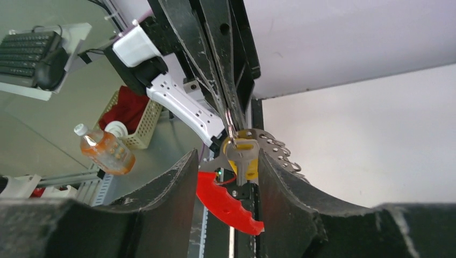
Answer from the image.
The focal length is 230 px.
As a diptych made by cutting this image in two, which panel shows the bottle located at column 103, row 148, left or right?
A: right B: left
B
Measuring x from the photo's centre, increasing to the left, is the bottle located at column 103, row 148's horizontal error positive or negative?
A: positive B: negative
A
